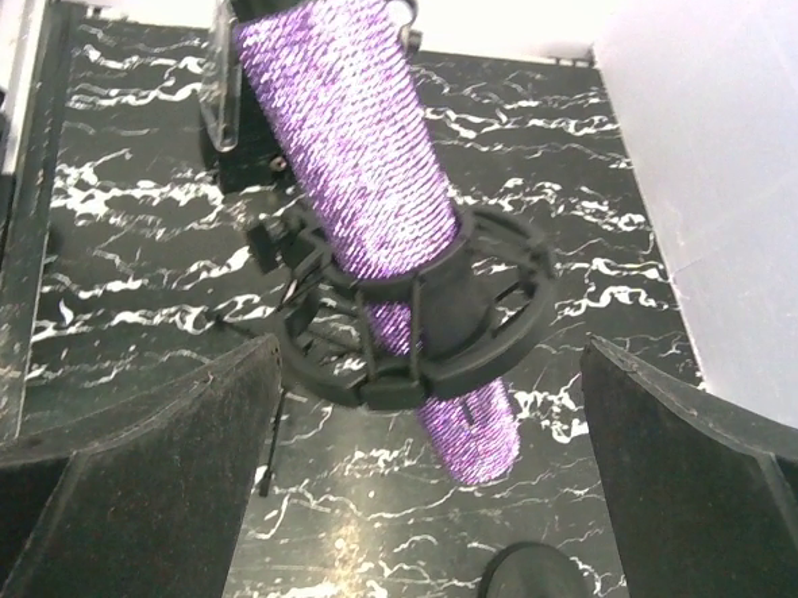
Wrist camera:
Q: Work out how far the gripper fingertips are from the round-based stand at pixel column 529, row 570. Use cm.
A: 42.5 cm
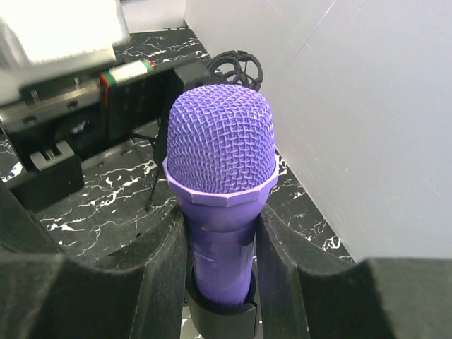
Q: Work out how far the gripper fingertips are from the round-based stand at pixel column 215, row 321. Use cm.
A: 6.2 cm
